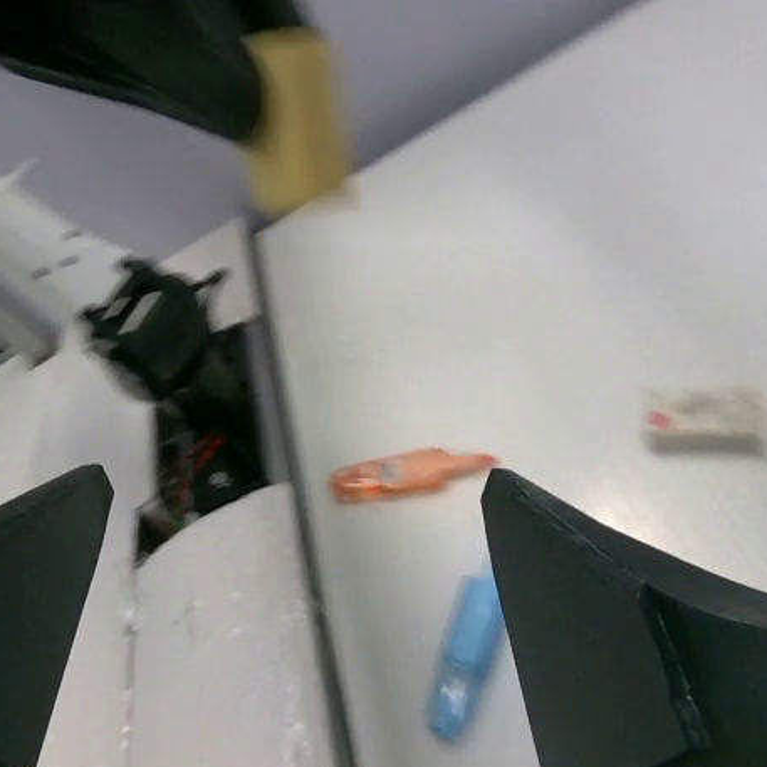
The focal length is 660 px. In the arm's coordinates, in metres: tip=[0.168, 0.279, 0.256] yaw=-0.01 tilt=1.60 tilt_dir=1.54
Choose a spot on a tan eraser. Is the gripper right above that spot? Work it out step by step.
Tan eraser: pixel (297, 155)
Spot straight below the gripper: (558, 745)
Gap right in the image ~ 0.031 m, after correcting for the viewing angle (in raw pixels, the point is left of the landing spot)
Gap up in the image ~ 0.036 m
Image right, in the arm's axes = (cos(yaw), sin(yaw)) = (cos(-0.01), sin(-0.01)) = (1.000, -0.010)
Image up, in the arm's axes = (-sin(yaw), cos(yaw)) = (0.010, 1.000)
Move = gap right * image right + gap up * image up = 0.031 * (1.000, -0.010) + 0.036 * (0.010, 1.000) = (0.031, 0.036) m
Goal = tip + move = (0.168, 0.279) + (0.031, 0.036) = (0.199, 0.315) m
Length of the move = sqrt(0.031**2 + 0.036**2) = 0.048 m
Lined up (within 0.02 m)? 0.048 >= 0.02, so no
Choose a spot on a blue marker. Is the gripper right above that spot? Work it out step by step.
Blue marker: pixel (469, 650)
Spot straight below the gripper: (558, 745)
Gap right in the image ~ -0.031 m
Gap up in the image ~ 0.048 m
Image right, in the arm's axes = (cos(yaw), sin(yaw)) = (cos(-0.01), sin(-0.01)) = (1.000, -0.010)
Image up, in the arm's axes = (-sin(yaw), cos(yaw)) = (0.010, 1.000)
Move = gap right * image right + gap up * image up = -0.031 * (1.000, -0.010) + 0.048 * (0.010, 1.000) = (-0.031, 0.048) m
Goal = tip + move = (0.168, 0.279) + (-0.031, 0.048) = (0.137, 0.327) m
Length of the move = sqrt((-0.031)**2 + 0.048**2) = 0.057 m
Lined up (within 0.02 m)? 0.057 >= 0.02, so no
